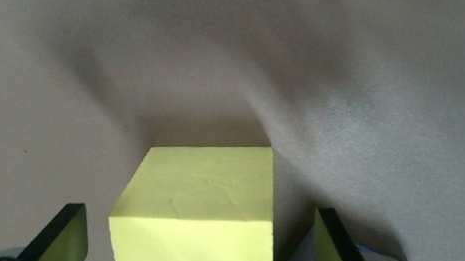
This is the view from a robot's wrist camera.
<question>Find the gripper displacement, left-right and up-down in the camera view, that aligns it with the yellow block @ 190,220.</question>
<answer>left: 3 mm and up: 10 mm</answer>
